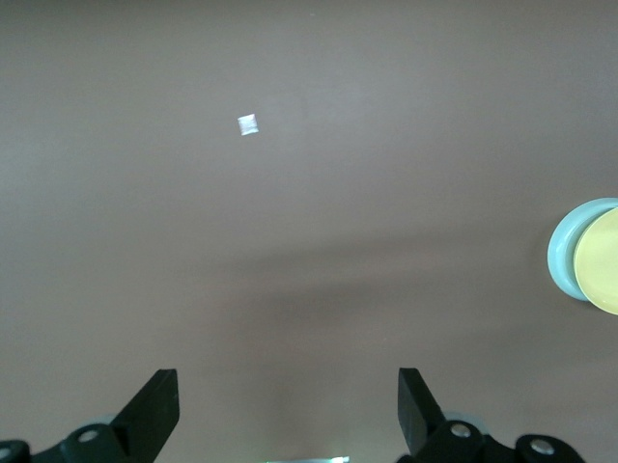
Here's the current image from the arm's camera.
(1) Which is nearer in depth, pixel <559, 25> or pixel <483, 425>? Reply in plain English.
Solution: For pixel <559, 25> versus pixel <483, 425>, closer to the camera is pixel <559, 25>.
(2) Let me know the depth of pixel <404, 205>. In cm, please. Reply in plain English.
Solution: The scene depth at pixel <404, 205> is 62.7 cm.
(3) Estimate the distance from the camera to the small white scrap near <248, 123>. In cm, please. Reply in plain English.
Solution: The camera sees the small white scrap near <248, 123> at a depth of 60.9 cm.
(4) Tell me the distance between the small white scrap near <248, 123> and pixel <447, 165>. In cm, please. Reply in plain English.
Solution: The distance from the small white scrap near <248, 123> to pixel <447, 165> is 33.2 cm.
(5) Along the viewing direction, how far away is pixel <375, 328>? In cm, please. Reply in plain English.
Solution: Relative to the camera, pixel <375, 328> sits at a depth of 67.1 cm.
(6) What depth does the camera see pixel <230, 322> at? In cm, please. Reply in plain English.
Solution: The z-distance from the camera to pixel <230, 322> is 67.8 cm.
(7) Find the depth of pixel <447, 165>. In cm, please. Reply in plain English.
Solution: Pixel <447, 165> is at a depth of 61.2 cm.
